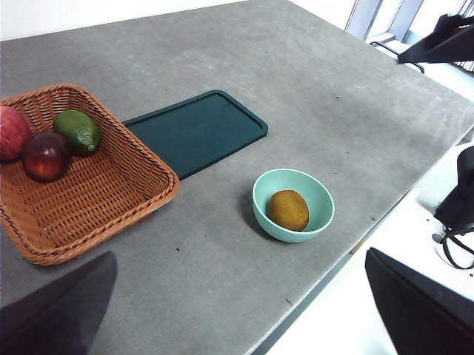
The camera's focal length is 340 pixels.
How far the fingers are from the green fruit near (78, 131)? A rough figure will do. Tell me briefly. Answer: My estimate: 441 mm.
Which way, and how far, should the hand shift sideways to be centered on the dark red fruit near (47, 155)? A rough figure will do. Tell me briefly. Answer: Roughly 257 mm left.
How far does the camera sit from the dark red fruit near (47, 155)? A rough figure will do. Tell me briefly. Answer: Approximately 442 mm.
